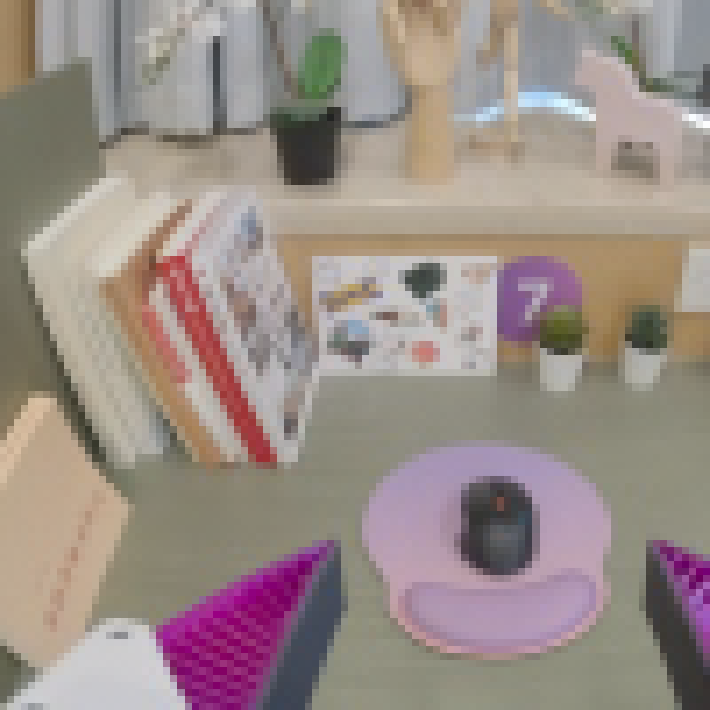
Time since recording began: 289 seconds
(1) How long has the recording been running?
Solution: The recording has been running for 289 seconds.
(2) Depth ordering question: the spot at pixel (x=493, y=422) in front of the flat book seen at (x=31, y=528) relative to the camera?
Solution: no
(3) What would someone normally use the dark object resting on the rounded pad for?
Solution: Moving a computer's cursor and clicking
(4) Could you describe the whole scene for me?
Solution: A greenish desk holds a black computer mouse on a pastel pad, a leaning row of books on the left, and two small potted plants at the back. Behind it, a pale ledge carries a plant in a black pot, a wooden hand, and a pink horse-shaped figure in front of grey curtains. Parts of the gripper, with bright magenta ridged surfaces, show at the bottom of the photo.
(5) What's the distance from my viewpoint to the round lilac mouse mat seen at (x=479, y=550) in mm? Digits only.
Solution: 507
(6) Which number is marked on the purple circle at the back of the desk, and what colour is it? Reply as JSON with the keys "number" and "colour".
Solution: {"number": 7, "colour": "white"}
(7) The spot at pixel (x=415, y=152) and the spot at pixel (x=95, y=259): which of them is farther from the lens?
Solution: spot at pixel (x=415, y=152)
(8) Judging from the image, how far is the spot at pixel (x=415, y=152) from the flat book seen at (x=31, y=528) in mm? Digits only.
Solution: 563
